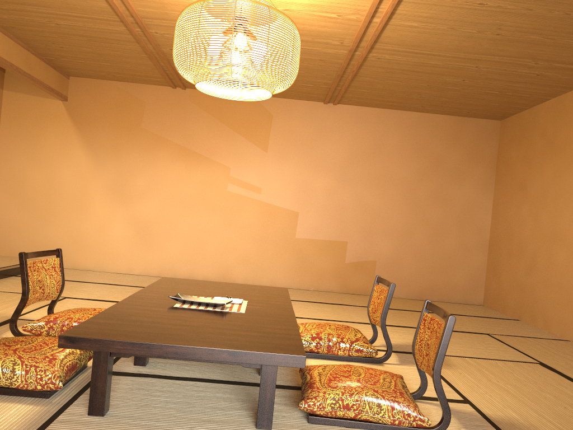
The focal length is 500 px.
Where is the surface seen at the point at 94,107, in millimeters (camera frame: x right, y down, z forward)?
(-2505, -1530, 6484)

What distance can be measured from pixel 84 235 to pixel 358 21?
449 centimetres

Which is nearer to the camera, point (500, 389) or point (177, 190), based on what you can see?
point (500, 389)

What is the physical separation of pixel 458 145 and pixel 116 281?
4711 mm

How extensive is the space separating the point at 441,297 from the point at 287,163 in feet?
8.98

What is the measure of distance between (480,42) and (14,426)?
4.11 metres

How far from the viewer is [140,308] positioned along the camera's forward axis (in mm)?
2654

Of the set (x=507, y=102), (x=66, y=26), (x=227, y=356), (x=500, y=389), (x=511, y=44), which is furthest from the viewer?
(x=507, y=102)

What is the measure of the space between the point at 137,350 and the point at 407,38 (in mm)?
3383

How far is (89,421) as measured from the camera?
6.67 feet

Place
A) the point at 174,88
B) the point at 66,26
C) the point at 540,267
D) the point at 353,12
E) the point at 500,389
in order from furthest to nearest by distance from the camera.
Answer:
the point at 174,88
the point at 540,267
the point at 66,26
the point at 353,12
the point at 500,389

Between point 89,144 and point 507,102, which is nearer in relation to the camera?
point 507,102

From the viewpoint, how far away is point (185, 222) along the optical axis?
6.55m

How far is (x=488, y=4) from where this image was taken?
340cm

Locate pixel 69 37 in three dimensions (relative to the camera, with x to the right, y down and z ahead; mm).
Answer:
(-2159, -1857, 4927)

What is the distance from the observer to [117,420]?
207 centimetres

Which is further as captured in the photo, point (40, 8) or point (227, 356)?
point (40, 8)

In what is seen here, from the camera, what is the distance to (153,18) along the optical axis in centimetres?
421

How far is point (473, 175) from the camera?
667cm

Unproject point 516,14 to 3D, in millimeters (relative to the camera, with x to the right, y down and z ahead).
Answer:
(1633, -1489, 3519)

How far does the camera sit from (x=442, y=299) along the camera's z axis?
668cm

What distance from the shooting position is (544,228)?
537 centimetres

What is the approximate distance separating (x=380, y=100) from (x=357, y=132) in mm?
571
